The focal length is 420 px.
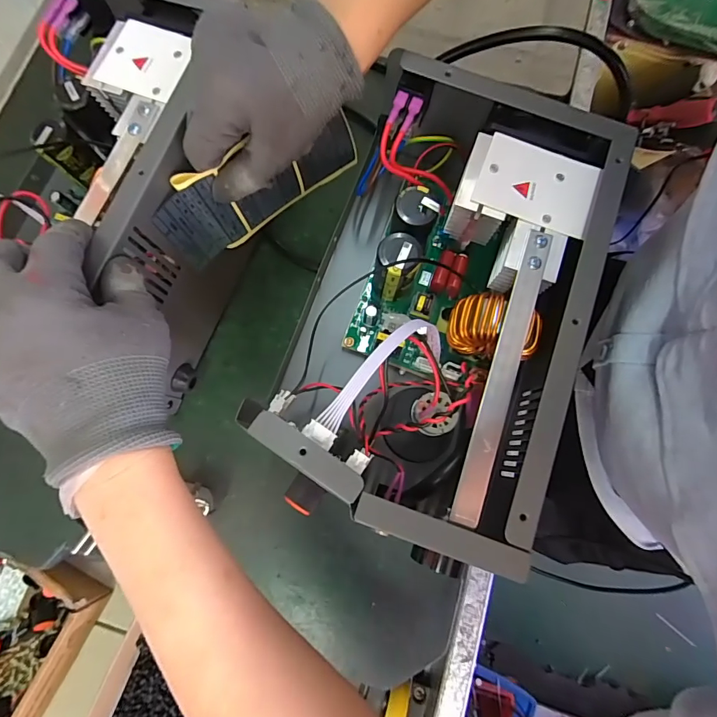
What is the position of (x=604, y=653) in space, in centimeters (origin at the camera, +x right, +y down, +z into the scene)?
(60.1, 72.1, 102.2)

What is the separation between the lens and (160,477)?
19.5 centimetres

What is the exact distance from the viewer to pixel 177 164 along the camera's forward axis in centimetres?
26.6

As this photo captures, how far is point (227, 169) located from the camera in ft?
0.872

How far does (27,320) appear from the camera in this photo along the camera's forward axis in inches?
7.19

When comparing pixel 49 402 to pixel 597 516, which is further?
pixel 597 516

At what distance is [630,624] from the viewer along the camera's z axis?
1036mm

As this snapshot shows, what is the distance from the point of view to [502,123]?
0.876ft

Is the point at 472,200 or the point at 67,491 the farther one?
the point at 472,200

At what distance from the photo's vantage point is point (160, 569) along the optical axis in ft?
0.604

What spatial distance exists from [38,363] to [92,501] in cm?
6.6

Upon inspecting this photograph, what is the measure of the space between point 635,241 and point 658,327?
60.1 cm

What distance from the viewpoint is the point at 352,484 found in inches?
8.24

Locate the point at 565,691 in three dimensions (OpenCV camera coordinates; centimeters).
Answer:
(48.8, 78.5, 98.5)

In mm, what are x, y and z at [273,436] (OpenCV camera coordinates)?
(-43, 40, 212)

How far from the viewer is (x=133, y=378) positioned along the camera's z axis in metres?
0.202

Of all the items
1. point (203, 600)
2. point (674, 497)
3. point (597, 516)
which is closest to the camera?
point (203, 600)

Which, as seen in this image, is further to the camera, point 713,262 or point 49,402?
point 713,262

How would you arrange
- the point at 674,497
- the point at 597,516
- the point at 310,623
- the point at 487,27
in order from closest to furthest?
the point at 674,497 → the point at 310,623 → the point at 597,516 → the point at 487,27

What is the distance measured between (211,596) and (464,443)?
16.5 cm

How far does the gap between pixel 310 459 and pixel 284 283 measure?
234 millimetres

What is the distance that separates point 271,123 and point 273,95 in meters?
0.014

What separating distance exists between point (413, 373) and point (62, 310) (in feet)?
0.698
